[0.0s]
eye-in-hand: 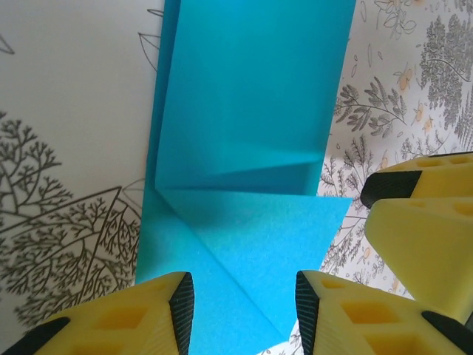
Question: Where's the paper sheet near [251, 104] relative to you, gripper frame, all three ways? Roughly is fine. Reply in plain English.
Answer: Approximately 3 mm right, 48 mm up and 48 mm forward.

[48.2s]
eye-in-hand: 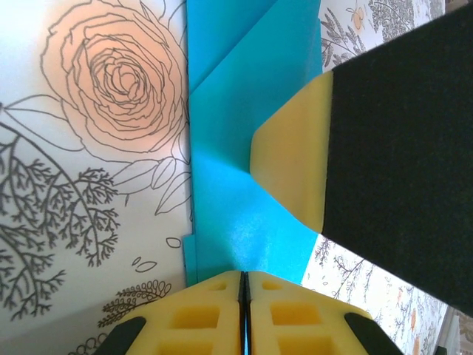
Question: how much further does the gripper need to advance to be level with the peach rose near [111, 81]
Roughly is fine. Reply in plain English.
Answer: That'd be 6 mm.

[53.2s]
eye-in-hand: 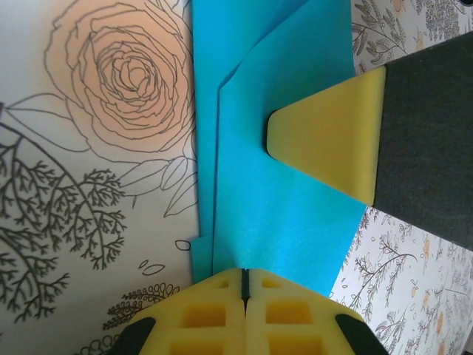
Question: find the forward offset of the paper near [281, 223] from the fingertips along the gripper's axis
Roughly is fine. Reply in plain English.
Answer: Around 20 mm to go.

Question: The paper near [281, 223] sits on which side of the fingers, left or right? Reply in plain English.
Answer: Right.

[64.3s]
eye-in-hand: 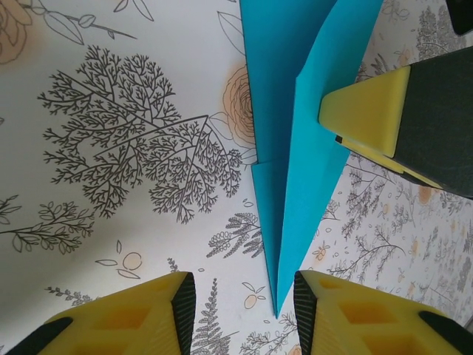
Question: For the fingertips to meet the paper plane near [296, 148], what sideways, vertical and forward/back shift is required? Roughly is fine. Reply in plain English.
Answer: I'd say 25 mm right, 25 mm up and 59 mm forward.

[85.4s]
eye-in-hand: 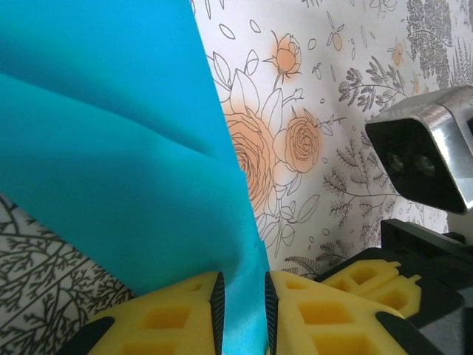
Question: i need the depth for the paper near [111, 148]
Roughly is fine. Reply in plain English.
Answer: Approximately 69 mm.

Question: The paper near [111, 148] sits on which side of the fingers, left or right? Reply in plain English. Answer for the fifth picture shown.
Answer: That's left.

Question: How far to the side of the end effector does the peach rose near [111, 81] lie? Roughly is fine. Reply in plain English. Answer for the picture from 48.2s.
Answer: Roughly 34 mm left.

